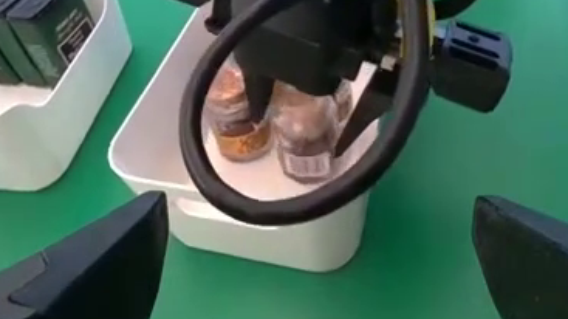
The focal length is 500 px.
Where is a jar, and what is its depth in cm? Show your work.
Pixel: (305, 120)
Edge pixels: (276, 137), (336, 137)
Size in pixels = 336 − 276 = 60 px
Real size ≈ 3.7 cm
Depth = focal length × real size ÷ size in pixels = 500 × 3.7 ÷ 60 = 30.8 cm
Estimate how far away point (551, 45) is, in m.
0.38
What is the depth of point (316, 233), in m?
0.25
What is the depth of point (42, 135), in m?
0.36
